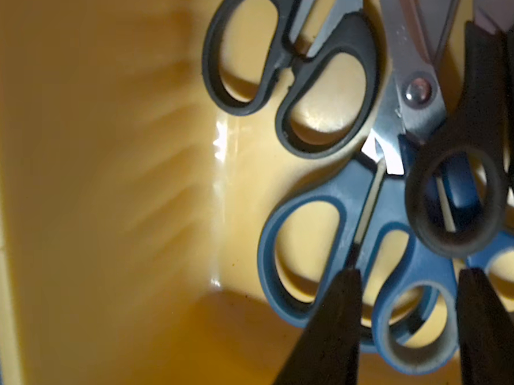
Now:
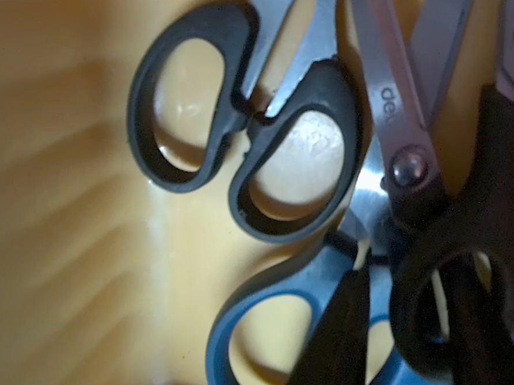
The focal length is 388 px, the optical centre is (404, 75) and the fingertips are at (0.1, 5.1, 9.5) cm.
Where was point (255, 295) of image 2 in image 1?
[296, 199]
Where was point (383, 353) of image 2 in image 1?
[399, 252]
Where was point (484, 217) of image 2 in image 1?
[473, 124]
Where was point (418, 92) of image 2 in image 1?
[423, 33]
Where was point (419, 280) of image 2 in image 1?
[424, 174]
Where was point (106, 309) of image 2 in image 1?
[179, 211]
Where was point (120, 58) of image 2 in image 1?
[200, 11]
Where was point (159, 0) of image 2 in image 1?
out of view
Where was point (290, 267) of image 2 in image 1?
[323, 178]
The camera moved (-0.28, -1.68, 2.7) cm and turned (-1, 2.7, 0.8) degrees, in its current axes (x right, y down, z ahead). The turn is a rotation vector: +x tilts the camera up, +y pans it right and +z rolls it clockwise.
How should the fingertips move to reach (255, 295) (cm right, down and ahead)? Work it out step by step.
Match in image 1: (296, 199)
Lens distortion: small
Without the rotation = (296, 199) rotated by (1, -2.7, -0.8) degrees = (278, 195)
Disparity in y = 195 - 295 = -100 px
Pixels from centre = 195 - 75 = 120 px
Depth = (focal length * move down - pixels from centre * move ahead) / disparity = (388 * (-1.68) - 120 * 2.7) / (-100) = (-651.84 - 324) / (-100) = -975.84 / (-100) = 9.8 cm
Right of the camera ~ -3.7 cm
Down from the camera ~ 5.2 cm
From the fingertips = (right, down, depth) - fingertips = (-3.7, 5.2, 9.8) - (0.1, 5.1, 9.5) = (-3.8, 0.1, 0.3) cm
Between the fingers? maybe
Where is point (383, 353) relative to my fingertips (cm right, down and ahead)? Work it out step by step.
Match in image 1: (399, 252)
Lens distortion: small
Without the rotation = (399, 252) rotated by (1, -2.7, -0.8) degrees = (383, 244)
Disparity in y = 244 - 353 = -109 px
Pixels from centre = 244 - 75 = 169 px
Depth = (focal length * move down - pixels from centre * move ahead) / disparity = (388 * (-1.68) - 169 * 2.7) / (-109) = (-651.84 - 456.3) / (-109) = -1108.14 / (-109) = 10.2 cm
Right of the camera ~ -0.5 cm
Down from the camera ~ 6.8 cm
From the fingertips = (right, down, depth) - fingertips = (-0.5, 6.8, 10.2) - (0.1, 5.1, 9.5) = (-0.6, 1.7, 0.7) cm
Between the fingers? no
